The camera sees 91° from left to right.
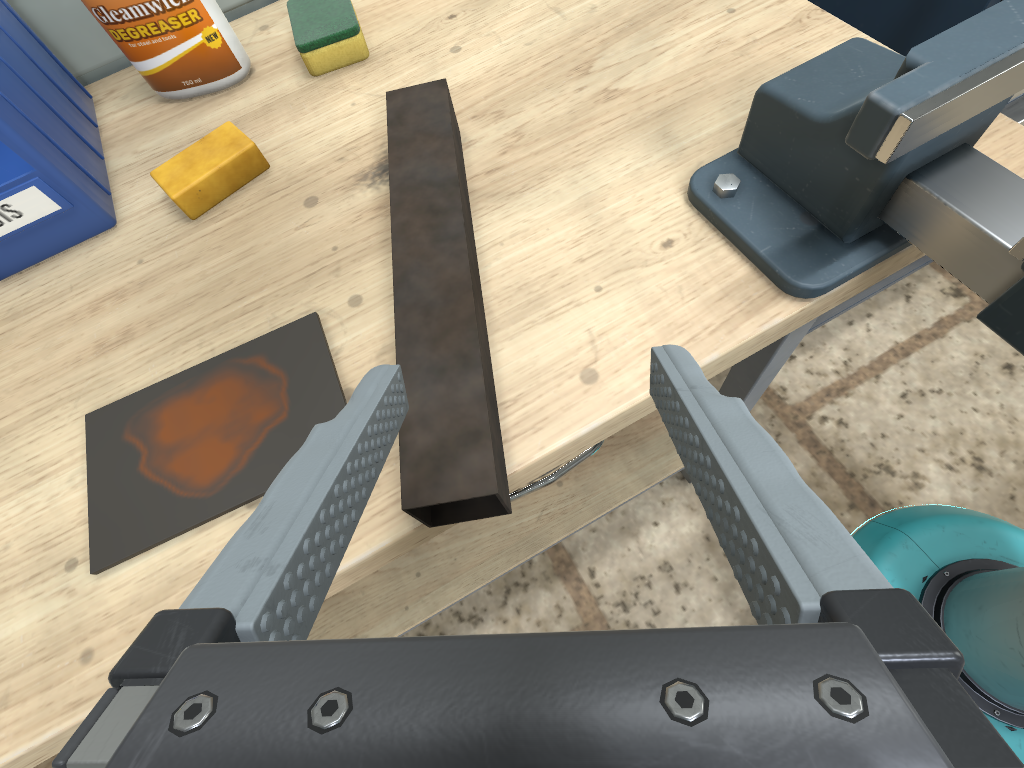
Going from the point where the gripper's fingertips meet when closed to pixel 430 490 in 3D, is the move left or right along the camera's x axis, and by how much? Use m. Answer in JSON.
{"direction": "left", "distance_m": 0.046}

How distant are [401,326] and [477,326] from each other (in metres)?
0.05

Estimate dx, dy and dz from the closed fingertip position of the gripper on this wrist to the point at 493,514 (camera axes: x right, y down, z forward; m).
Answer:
(-0.015, 0.078, 0.128)

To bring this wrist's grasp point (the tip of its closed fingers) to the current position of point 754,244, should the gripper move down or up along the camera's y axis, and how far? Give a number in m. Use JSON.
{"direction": "up", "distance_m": 0.091}

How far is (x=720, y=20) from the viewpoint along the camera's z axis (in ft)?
1.53

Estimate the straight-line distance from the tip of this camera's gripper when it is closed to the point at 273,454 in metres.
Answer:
0.23

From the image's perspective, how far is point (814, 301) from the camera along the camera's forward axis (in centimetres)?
33.1

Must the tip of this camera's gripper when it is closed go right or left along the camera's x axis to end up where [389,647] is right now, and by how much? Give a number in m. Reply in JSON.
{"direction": "left", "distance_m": 0.019}

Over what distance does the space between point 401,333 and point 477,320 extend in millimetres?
46

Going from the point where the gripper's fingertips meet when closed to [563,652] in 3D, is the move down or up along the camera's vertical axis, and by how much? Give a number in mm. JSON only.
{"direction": "down", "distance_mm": 32}

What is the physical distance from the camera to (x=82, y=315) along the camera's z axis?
1.367 feet

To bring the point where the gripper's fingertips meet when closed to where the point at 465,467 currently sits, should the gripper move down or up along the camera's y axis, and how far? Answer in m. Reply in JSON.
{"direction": "down", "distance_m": 0.045}

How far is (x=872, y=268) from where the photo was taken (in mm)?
336

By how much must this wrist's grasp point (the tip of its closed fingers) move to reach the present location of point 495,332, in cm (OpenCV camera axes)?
(-1.6, -3.4, 18.5)

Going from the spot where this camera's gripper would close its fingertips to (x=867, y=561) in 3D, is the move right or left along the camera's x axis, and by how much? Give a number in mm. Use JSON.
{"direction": "right", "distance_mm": 50}

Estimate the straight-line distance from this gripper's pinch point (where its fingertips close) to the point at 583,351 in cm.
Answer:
17.5

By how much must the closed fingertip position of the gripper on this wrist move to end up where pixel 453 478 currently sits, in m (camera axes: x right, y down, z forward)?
(-0.034, 0.050, 0.090)

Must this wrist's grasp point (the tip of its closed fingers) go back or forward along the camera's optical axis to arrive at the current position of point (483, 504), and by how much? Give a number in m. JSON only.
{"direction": "forward", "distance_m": 0.131}

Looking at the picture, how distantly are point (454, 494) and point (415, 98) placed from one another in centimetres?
31.9

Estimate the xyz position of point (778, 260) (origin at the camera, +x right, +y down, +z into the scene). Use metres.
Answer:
(0.174, -0.080, 0.330)
